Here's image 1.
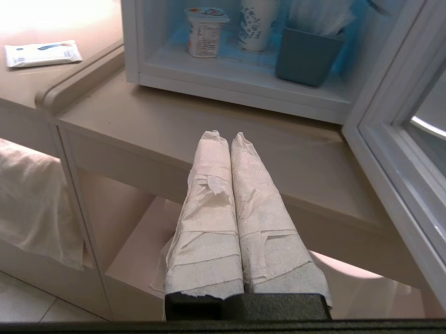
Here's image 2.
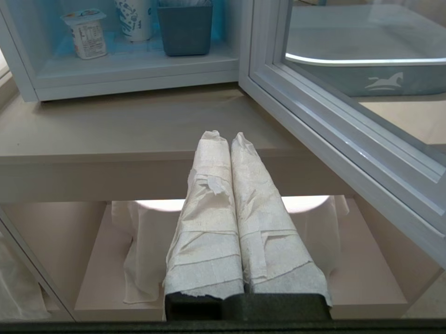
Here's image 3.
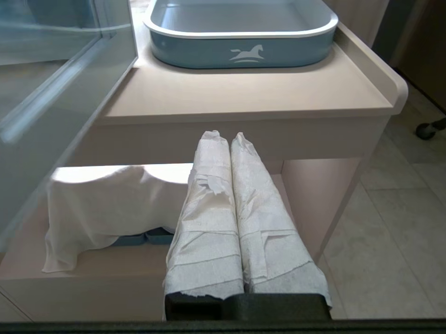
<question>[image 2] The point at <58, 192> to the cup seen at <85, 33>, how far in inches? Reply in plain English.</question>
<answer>The point at <58, 192> and the cup seen at <85, 33> sit about 9.7 inches from each other.</answer>
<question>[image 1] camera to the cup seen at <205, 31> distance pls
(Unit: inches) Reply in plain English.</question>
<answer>The depth of the cup seen at <205, 31> is 18.2 inches.</answer>
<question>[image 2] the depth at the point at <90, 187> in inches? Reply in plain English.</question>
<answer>The estimated depth of the point at <90, 187> from the camera is 17.1 inches.</answer>
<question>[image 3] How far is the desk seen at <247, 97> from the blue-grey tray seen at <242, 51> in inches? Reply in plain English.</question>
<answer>Going straight from the desk seen at <247, 97> to the blue-grey tray seen at <242, 51> covers 3.7 inches.</answer>
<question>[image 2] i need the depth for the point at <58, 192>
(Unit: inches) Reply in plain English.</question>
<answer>Relative to the camera, the point at <58, 192> sits at a depth of 17.3 inches.</answer>
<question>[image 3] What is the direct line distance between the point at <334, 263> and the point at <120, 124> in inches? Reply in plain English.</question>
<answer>A string stretched from the point at <334, 263> to the point at <120, 124> would measure 41.5 inches.</answer>
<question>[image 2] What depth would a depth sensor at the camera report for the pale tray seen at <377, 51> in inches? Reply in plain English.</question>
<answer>From where the picture was taken, the pale tray seen at <377, 51> is about 25.4 inches away.</answer>
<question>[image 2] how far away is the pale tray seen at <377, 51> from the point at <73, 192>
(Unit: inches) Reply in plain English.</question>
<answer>As the crow flies, the point at <73, 192> to the pale tray seen at <377, 51> is 25.2 inches.</answer>
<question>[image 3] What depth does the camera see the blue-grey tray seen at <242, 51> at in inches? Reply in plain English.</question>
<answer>From where the picture was taken, the blue-grey tray seen at <242, 51> is about 19.6 inches away.</answer>
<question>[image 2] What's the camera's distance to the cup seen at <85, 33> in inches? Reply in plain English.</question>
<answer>The distance from the camera to the cup seen at <85, 33> is 18.0 inches.</answer>
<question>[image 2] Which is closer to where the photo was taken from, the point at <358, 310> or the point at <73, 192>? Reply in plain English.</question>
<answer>For the point at <358, 310> versus the point at <73, 192>, closer to the camera is the point at <73, 192>.</answer>
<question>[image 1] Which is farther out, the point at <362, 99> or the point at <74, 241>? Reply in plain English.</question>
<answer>Given the point at <362, 99> and the point at <74, 241>, the farther one from the lens is the point at <74, 241>.</answer>
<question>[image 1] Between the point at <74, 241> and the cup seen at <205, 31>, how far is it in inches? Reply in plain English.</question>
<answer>The distance of the cup seen at <205, 31> from the point at <74, 241> is about 23.9 inches.</answer>
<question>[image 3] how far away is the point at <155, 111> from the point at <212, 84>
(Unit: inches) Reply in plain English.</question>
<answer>distance from the point at <212, 84> to the point at <155, 111> is roughly 4.3 inches</answer>
